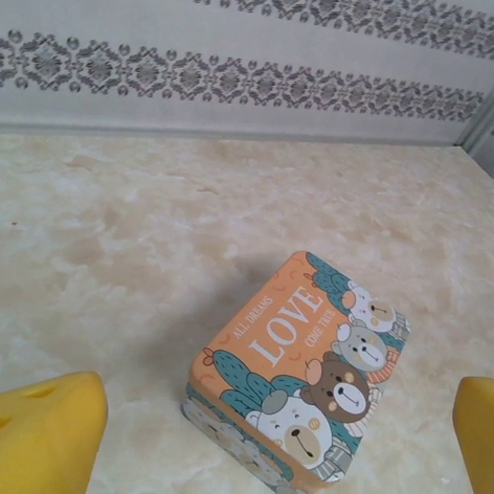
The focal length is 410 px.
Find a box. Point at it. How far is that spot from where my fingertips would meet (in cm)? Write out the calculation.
Where the fingertips would meet: pixel (280, 396), depth ≈ 9.4 cm
Box: pixel (285, 389), depth ≈ 29.9 cm
Ahead = object depth - fingertip depth = 29.9 - 9.4 = 20.5 cm
Right of the fingertips ≈ 0.5 cm
Down from the fingertips ≈ 7.0 cm
Distance = √(ahead² + right² + down²) = √(20.5² + 0.5² + 7.0²) = 21.7 cm
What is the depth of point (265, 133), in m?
0.696
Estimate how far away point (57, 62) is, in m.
0.502
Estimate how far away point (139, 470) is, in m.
0.300
